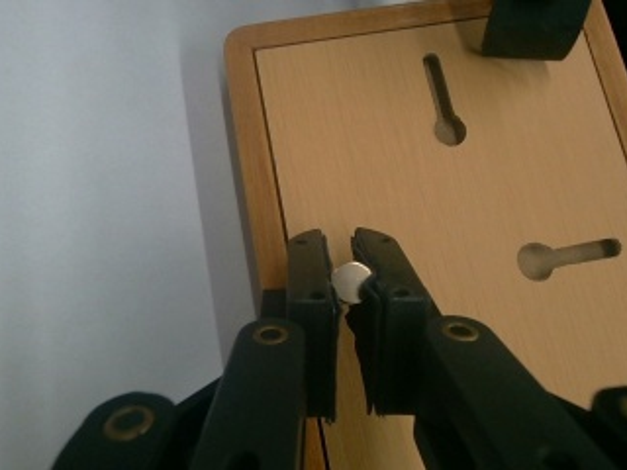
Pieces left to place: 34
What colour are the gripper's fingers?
The gripper's fingers are black.
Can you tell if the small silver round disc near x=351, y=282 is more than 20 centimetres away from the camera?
no
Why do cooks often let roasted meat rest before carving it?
Resting helps the meat hold on to its juices when it is cut.
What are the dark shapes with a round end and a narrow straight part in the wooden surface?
Keyhole-shaped slots
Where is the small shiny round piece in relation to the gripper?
It is held between the two dark fingers of the gripper.
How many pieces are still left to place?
There are 34 pieces left to place.
